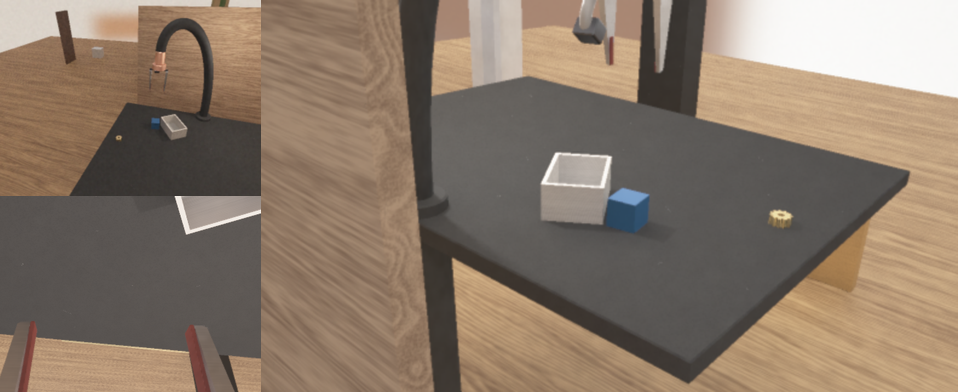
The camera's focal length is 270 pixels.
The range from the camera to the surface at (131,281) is 49.1 cm.
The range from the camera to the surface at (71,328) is 64.0 cm.
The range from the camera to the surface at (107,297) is 53.2 cm.
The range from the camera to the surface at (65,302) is 54.1 cm.
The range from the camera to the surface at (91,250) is 41.7 cm.
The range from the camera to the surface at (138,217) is 36.8 cm.
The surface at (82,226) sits 37.4 cm from the camera.
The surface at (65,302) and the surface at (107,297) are 8.6 cm apart.
